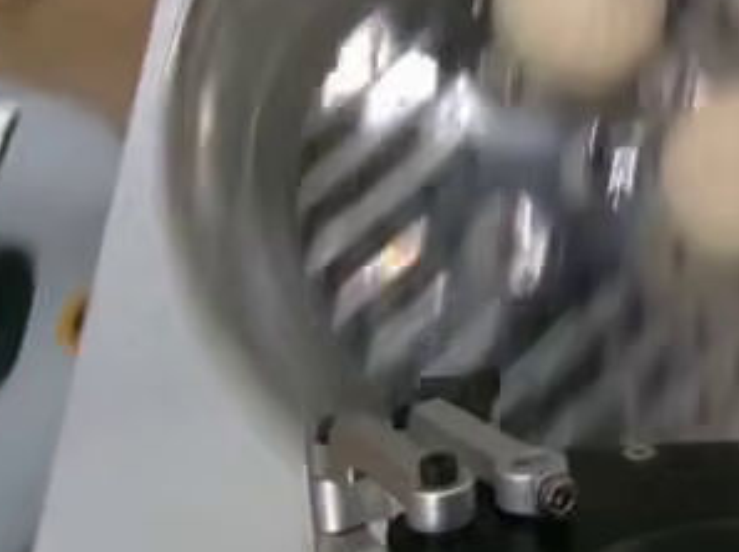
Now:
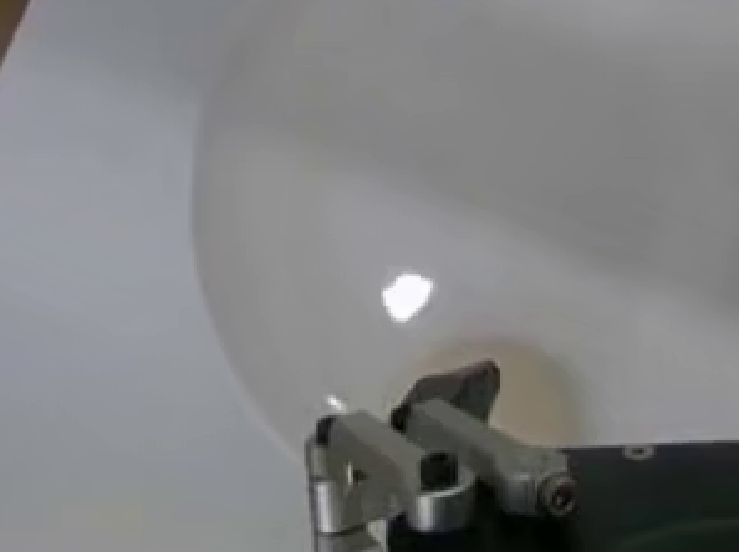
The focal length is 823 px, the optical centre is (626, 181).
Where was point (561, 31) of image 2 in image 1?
out of view
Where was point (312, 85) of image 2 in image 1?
out of view
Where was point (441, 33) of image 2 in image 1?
out of view
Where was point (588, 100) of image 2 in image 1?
out of view
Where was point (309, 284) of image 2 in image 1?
out of view
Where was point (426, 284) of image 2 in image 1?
out of view
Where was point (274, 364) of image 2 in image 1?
out of view
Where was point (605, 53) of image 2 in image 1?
out of view
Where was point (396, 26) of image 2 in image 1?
out of view
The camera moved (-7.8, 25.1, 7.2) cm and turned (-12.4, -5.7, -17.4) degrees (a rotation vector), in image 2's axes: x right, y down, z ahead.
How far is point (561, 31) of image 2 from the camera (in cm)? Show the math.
Same point in image 1: out of view, so can't triangulate
Estimated depth ≈ 39.7 cm
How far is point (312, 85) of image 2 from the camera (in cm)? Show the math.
Same point in image 1: out of view, so can't triangulate
Estimated depth ≈ 37.6 cm
